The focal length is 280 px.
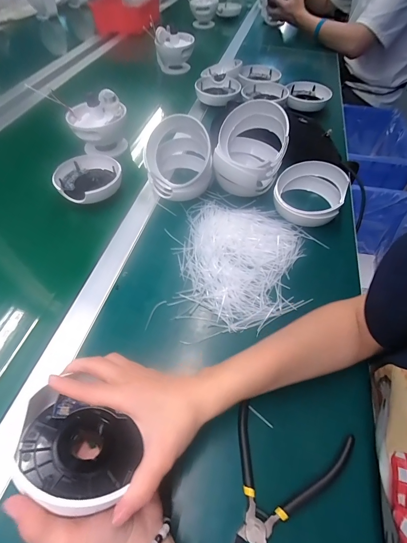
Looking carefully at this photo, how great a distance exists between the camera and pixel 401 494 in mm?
208

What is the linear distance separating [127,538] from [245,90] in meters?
0.872

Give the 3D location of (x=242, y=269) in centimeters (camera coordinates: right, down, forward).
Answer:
(5.8, -0.4, 42.4)

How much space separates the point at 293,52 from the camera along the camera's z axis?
1.029 m

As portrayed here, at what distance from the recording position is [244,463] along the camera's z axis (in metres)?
0.279

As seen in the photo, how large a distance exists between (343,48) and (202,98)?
670 mm

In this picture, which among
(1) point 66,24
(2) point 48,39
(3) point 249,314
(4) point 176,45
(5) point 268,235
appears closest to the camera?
(3) point 249,314

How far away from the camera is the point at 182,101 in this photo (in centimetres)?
103.4

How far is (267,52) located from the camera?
1.068 meters

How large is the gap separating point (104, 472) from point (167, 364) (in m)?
0.127

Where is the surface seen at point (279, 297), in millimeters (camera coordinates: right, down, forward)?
(106, 36, 399)

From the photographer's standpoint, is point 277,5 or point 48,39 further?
point 48,39

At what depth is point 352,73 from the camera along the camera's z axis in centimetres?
111.7

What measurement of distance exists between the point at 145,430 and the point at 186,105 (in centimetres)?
111.0

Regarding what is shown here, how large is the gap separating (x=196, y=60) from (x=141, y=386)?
1059mm

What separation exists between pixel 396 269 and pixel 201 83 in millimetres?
698

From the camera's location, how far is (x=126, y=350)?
13.99 inches

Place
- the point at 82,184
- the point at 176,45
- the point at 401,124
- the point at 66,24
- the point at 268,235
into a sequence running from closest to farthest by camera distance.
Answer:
the point at 268,235, the point at 82,184, the point at 176,45, the point at 401,124, the point at 66,24

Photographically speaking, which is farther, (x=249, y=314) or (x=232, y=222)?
(x=232, y=222)

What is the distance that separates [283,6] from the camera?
1.090m

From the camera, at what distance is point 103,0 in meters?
1.058

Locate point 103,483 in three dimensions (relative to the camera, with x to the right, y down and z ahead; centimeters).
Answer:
(-8.0, 17.0, 22.8)
